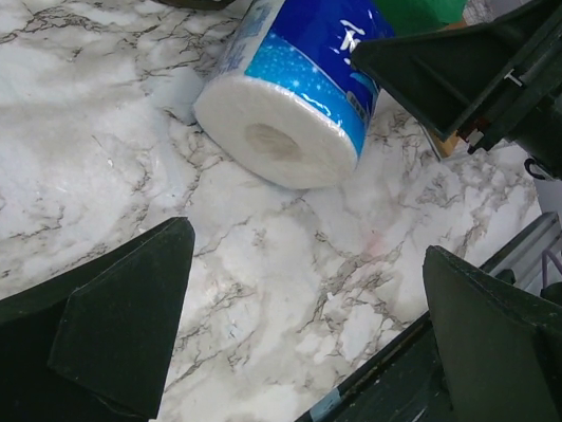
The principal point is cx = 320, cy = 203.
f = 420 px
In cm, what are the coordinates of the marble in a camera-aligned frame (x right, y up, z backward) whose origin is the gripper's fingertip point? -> -0.7, -4.4, -18.8
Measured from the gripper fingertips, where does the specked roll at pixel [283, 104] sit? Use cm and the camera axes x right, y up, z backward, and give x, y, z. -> -1.4, 7.4, -8.0
